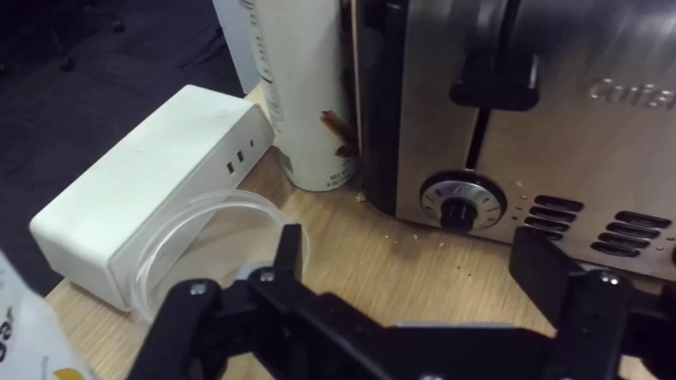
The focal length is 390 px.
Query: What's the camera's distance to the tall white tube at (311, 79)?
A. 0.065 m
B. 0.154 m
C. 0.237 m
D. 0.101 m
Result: C.
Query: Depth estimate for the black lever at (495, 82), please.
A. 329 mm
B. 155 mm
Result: B.
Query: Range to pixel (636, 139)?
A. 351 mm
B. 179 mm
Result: B.
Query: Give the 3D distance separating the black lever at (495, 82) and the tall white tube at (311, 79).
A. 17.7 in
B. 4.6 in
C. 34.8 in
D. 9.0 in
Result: B.
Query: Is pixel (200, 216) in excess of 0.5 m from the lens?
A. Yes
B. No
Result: B.
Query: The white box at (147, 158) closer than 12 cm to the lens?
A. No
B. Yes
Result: A.
